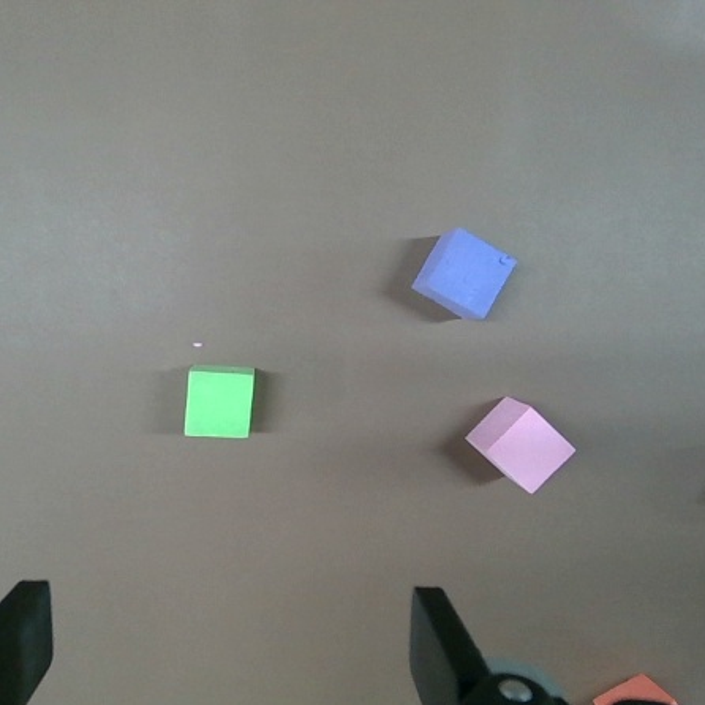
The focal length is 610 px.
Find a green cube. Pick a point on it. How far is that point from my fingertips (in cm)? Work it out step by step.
Where the fingertips would meet: pixel (232, 617), depth ≈ 16.4 cm
Green cube: pixel (220, 402), depth ≈ 56.2 cm
Ahead = object depth − fingertip depth = 56.2 − 16.4 = 39.8 cm
Right of the fingertips ≈ -3.5 cm
Down from the fingertips ≈ -4.8 cm
Straight-line distance = √(ahead² + right² + down²) = √(39.8² + (-3.5)² + (-4.8)²) = 40.2 cm
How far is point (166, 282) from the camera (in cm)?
60.8
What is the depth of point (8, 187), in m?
0.59
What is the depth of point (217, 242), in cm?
60.4
